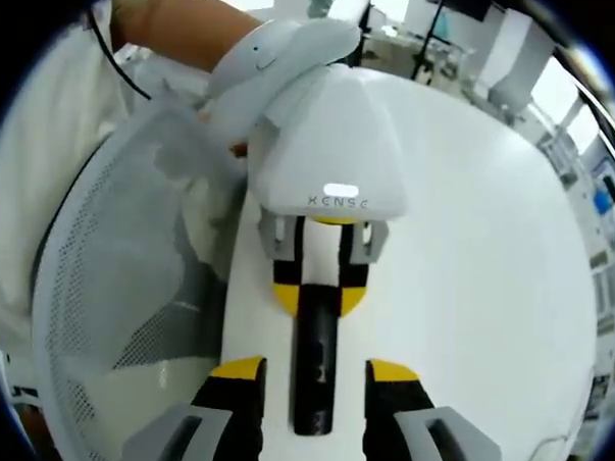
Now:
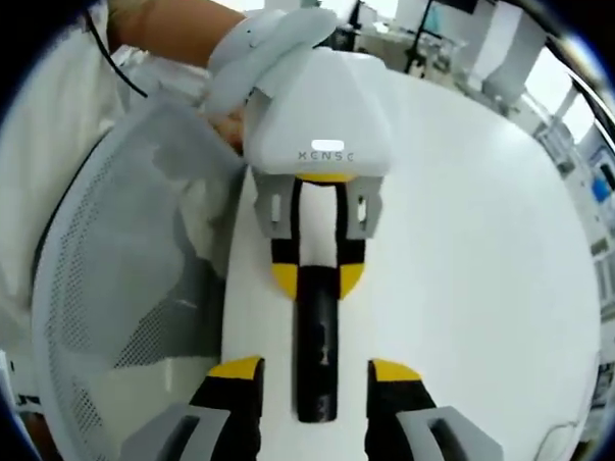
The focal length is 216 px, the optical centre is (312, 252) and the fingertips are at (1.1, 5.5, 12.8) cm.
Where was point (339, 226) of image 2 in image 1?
[342, 249]
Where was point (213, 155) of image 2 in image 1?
[215, 161]
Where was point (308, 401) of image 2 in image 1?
[304, 415]
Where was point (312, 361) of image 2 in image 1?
[310, 377]
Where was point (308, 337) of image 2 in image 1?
[306, 353]
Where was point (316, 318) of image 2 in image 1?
[315, 335]
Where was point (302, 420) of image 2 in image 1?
[298, 433]
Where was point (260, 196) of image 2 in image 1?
[264, 217]
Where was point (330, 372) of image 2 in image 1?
[328, 387]
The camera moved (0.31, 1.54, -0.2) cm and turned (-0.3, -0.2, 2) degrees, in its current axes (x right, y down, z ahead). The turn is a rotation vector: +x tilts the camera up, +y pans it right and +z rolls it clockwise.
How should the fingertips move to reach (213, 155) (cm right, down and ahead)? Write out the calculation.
Match in image 1: (215, 161)
Lens distortion: too large to triangulate
Depth ≈ 23.1 cm
Right of the camera ≈ -12.5 cm
Down from the camera ≈ -12.2 cm
Offset = (right, down, depth) - fingertips = (-12.5, -12.2, 23.1) - (1.1, 5.5, 12.8) = (-13.6, -17.7, 10.3) cm
If I closed now, would that point be between the fingertips? no
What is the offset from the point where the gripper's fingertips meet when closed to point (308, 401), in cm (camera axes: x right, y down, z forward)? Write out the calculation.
Match in image 1: (304, 415)
Lens distortion: too large to triangulate
Depth ≈ 16.9 cm
Right of the camera ≈ -0.4 cm
Down from the camera ≈ 14.0 cm
Offset = (right, down, depth) - fingertips = (-0.4, 14.0, 16.9) - (1.1, 5.5, 12.8) = (-1.5, 8.5, 4.1) cm
If I closed now, would that point be between the fingertips? no
